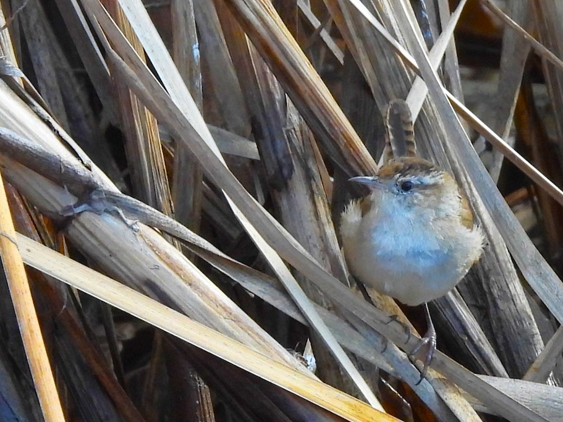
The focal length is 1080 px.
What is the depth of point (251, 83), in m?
0.41
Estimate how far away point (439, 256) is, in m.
0.40
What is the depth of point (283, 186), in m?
0.40
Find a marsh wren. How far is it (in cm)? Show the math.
Position in the image: (411, 227)
Edges: (393, 102), (424, 369)
Apparent span = √((424 − 393)² + (369 − 102)²) = 269 px
Real span ≈ 10.3 cm
Distance from the camera = focal length × real span / apparent span = 1080 × 10.3 / 269 = 41.4 cm
